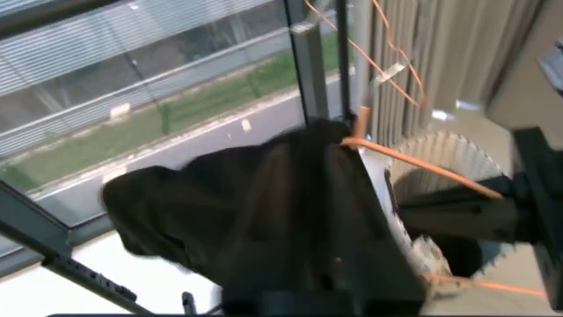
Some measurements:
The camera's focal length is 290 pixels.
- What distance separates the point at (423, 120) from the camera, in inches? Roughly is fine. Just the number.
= 57
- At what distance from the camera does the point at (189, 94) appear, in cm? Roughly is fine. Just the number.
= 127
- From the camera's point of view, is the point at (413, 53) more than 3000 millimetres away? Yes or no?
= No.
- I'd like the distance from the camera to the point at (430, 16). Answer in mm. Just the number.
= 1110
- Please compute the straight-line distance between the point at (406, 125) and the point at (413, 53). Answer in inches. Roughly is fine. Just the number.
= 15
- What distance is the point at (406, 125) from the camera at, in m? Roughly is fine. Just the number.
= 1.45
